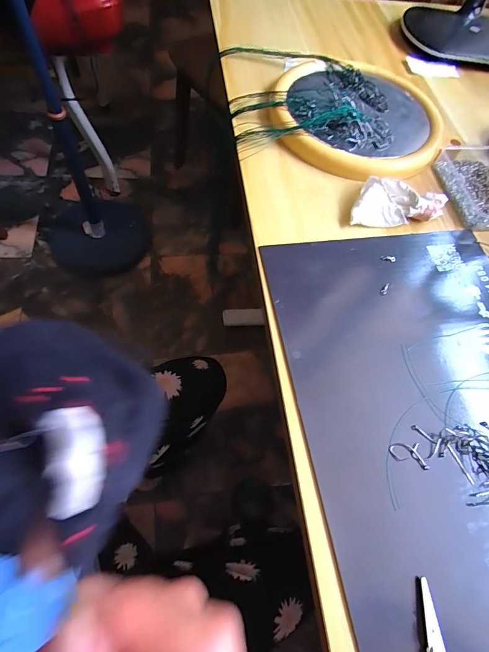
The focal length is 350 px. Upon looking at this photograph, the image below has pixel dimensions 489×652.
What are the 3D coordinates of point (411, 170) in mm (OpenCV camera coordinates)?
(165, -154, 344)

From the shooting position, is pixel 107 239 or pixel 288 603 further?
pixel 107 239

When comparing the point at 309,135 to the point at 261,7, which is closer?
the point at 309,135

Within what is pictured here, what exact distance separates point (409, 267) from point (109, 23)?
893 millimetres

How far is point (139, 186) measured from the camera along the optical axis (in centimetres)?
144.4

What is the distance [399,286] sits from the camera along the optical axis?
281 mm

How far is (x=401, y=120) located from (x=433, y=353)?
260 millimetres

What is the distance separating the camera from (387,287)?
27.7 centimetres

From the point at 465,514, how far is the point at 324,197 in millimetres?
267

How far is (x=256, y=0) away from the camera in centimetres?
49.2

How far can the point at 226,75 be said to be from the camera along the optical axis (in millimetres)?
417

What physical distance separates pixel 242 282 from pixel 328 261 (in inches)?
37.76

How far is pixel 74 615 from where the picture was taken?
0.107 m

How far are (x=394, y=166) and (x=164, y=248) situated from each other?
41.60 inches

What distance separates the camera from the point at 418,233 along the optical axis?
1.025 ft

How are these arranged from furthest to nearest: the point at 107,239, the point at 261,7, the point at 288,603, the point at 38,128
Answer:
the point at 38,128 → the point at 107,239 → the point at 261,7 → the point at 288,603

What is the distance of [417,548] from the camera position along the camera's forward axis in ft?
0.649

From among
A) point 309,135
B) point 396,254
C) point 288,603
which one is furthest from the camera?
point 288,603

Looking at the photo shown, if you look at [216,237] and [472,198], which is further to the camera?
[216,237]

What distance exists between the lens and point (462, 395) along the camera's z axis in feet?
0.799

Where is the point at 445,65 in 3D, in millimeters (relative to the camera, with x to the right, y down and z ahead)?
(265, -342, 457)

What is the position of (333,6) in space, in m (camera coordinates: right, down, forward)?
(0.129, -0.463, 0.504)

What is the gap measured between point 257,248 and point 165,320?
0.946m
